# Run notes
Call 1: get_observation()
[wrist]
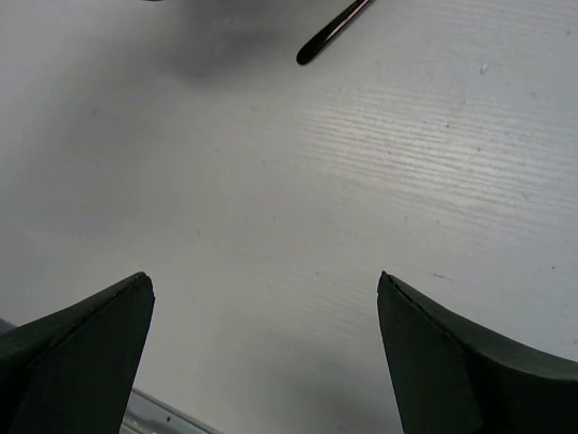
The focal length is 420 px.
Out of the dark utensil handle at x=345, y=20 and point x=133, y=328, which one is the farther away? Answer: the dark utensil handle at x=345, y=20
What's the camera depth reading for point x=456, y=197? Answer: 25.7 centimeters
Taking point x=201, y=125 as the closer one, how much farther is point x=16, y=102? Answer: 6.6 centimeters
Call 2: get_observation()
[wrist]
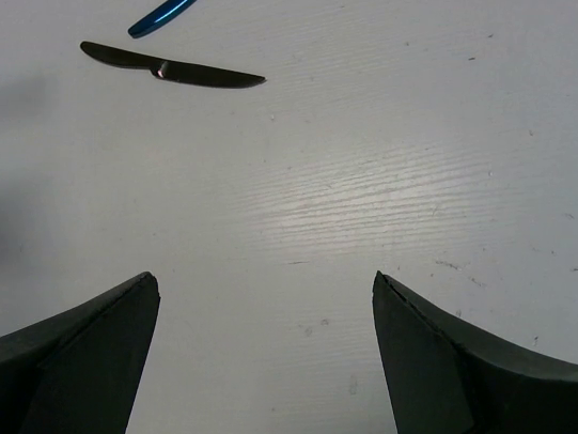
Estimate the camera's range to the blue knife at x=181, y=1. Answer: 41.7 centimeters
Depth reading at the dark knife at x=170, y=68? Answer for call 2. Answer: 41.1 centimeters
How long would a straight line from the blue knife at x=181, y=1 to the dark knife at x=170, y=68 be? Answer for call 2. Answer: 6.9 centimeters
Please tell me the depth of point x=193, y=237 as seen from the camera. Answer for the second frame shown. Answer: 37.3 centimeters
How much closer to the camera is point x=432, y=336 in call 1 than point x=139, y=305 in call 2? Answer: 3.1 centimeters
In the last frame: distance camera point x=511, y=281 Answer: 29.3 centimeters
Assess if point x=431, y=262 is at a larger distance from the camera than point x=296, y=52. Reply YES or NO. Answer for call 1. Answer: NO
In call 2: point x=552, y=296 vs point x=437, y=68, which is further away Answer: point x=437, y=68
